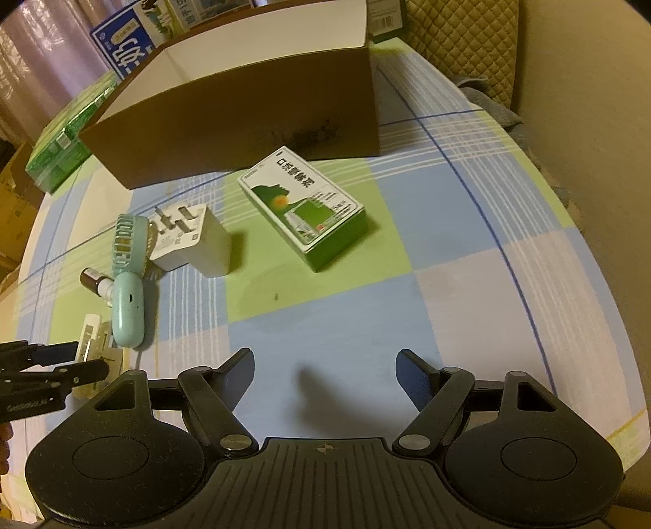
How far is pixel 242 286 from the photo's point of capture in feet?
0.798

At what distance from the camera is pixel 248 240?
10.35 inches

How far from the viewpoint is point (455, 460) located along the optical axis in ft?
0.161

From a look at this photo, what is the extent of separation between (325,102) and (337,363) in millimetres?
204

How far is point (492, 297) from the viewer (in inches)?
7.69

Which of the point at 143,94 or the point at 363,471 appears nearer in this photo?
the point at 363,471

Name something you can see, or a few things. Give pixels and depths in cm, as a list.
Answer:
- green-and-white packet (303,208): 22.5 cm
- brown cardboard box (244,114): 23.7 cm

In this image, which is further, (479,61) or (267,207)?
(479,61)

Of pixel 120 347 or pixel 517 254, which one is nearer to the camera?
pixel 517 254

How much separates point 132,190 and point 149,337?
9.11 inches

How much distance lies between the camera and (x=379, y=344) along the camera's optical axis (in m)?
0.201

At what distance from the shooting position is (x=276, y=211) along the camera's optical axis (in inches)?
9.04

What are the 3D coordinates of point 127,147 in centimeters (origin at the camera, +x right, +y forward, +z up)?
(-22.5, 26.9, 15.2)

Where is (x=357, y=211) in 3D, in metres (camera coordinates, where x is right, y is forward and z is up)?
(0.023, 0.214, 0.050)

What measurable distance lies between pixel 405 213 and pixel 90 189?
19.72 inches

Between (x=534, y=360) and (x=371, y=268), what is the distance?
0.140 metres

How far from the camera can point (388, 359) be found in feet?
0.640

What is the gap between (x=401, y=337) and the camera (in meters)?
0.199
